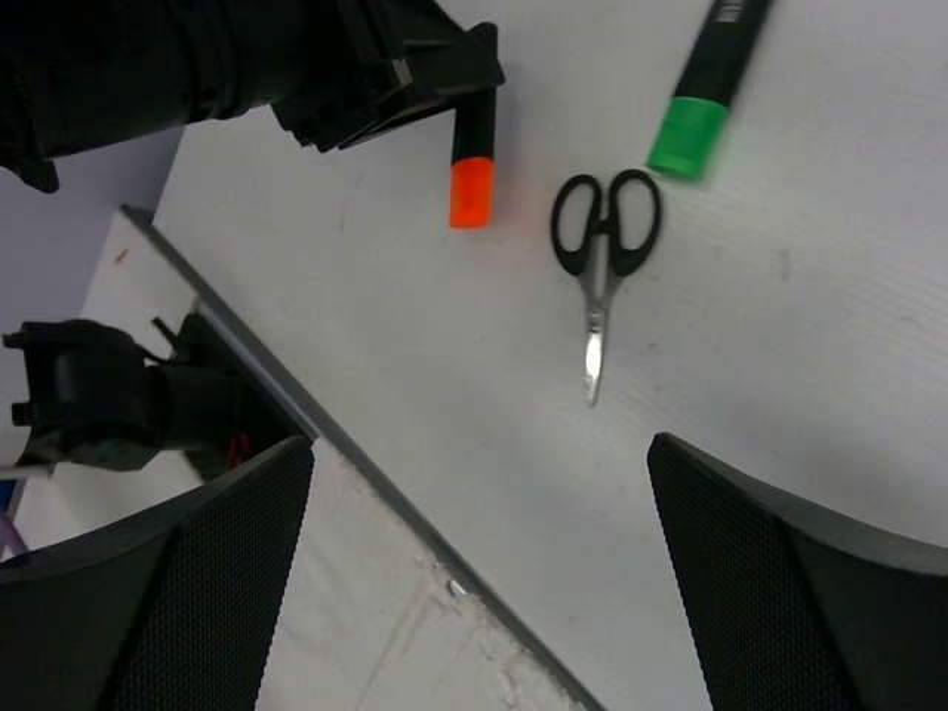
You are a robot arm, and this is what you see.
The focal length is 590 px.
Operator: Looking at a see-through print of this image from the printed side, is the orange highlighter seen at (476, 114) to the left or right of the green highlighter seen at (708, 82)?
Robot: Left.
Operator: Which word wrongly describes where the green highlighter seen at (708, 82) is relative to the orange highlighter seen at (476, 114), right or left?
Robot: Left.
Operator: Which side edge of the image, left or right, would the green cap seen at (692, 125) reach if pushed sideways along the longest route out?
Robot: Left.
